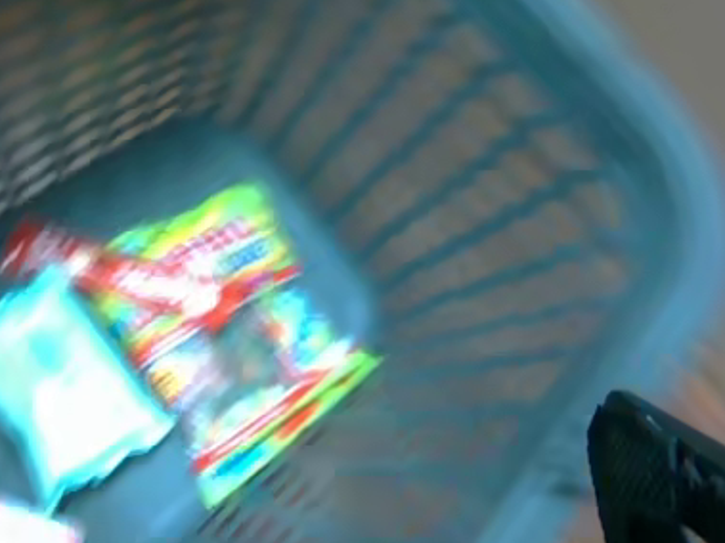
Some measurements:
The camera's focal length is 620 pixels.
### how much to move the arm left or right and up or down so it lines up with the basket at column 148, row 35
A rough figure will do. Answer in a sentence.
7 cm to the left and 0 cm up should do it.

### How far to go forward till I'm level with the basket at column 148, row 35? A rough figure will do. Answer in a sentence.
That'd be 30 cm.

